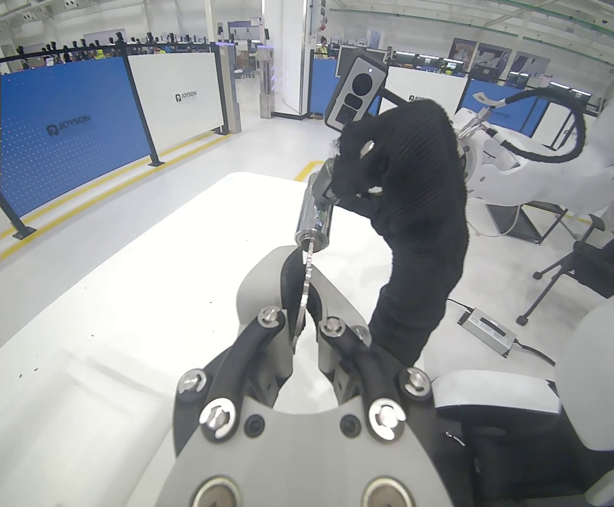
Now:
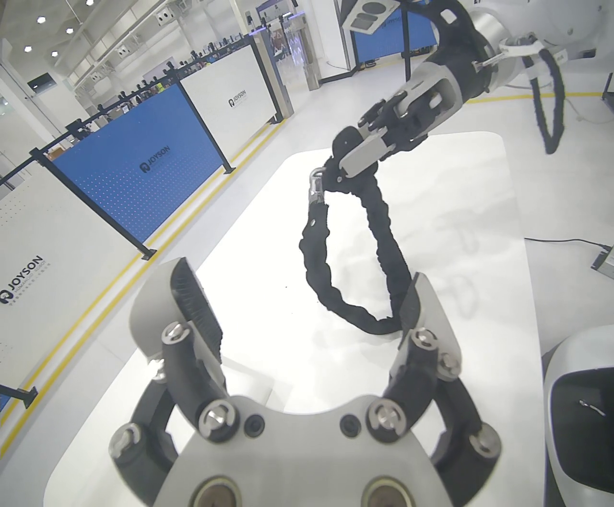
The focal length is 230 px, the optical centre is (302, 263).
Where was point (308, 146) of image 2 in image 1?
[250, 168]
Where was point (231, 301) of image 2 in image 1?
[142, 311]
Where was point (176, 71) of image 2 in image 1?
[124, 45]
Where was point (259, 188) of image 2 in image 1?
[188, 192]
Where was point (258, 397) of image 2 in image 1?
[161, 423]
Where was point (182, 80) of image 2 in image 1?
[129, 56]
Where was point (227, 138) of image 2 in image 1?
[163, 130]
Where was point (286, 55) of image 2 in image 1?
[246, 77]
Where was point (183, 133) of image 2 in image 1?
[112, 108]
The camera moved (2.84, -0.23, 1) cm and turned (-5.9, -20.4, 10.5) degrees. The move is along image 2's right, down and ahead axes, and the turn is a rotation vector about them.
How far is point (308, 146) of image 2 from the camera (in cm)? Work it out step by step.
In image 1: (250, 168)
Lens distortion: small
Corrected for the turn = (250, 168) rotated by (5.9, 20.4, -10.5) degrees = (313, 146)
Shift in x = 313 - 308 = 5 px, too small to triangulate
Depth ~ 268.1 cm
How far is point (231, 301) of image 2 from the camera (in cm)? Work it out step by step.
In image 1: (142, 311)
Lens distortion: too large to triangulate
Depth ~ 42.8 cm
